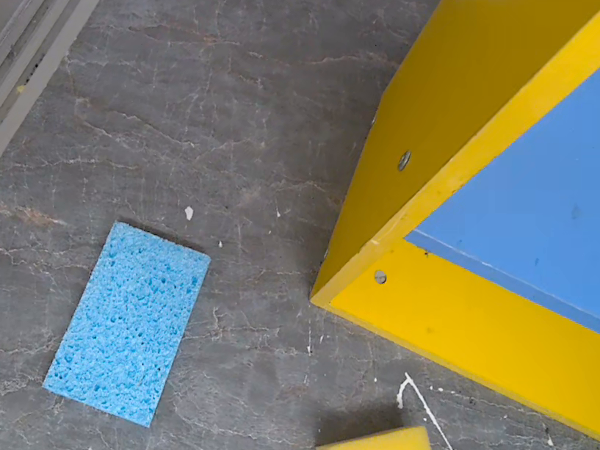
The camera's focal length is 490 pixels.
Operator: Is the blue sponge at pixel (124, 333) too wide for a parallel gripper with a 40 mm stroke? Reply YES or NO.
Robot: YES.
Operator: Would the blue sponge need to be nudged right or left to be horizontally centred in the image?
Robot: right
